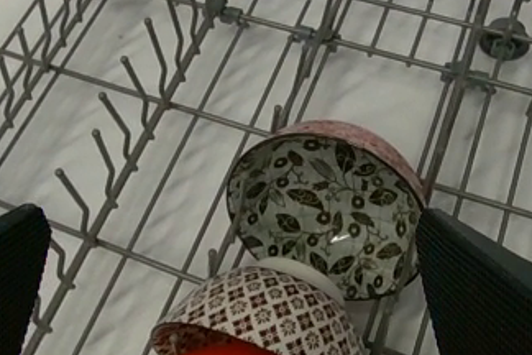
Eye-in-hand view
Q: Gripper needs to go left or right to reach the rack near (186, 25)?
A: left
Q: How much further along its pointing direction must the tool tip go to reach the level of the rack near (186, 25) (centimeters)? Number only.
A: 31.7
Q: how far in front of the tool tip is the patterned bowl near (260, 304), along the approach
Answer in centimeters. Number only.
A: 5.0
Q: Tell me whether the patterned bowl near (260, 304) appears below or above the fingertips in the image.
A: below
